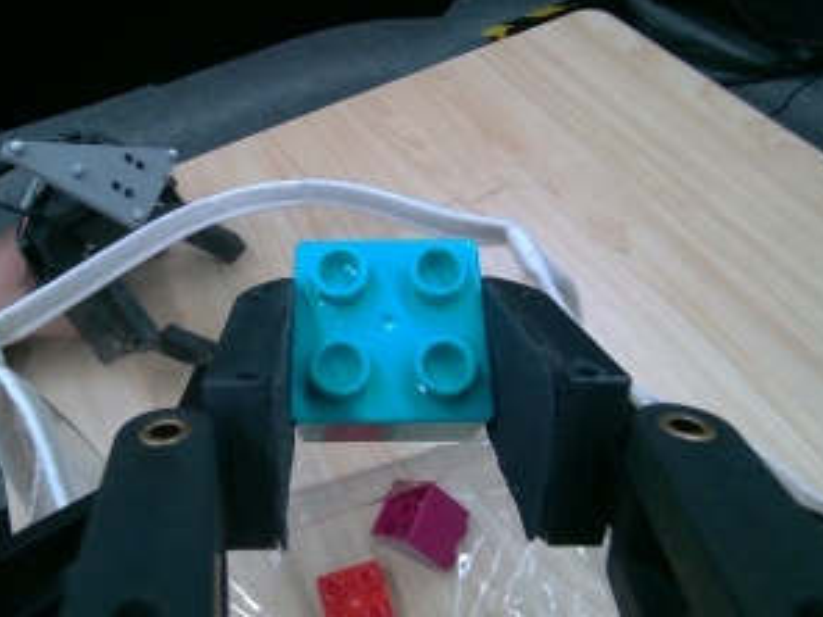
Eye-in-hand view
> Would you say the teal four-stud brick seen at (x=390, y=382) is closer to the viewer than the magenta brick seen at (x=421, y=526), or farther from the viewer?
Closer
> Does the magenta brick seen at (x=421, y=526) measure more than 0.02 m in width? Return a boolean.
True
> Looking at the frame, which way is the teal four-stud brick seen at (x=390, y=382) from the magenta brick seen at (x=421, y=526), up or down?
Up
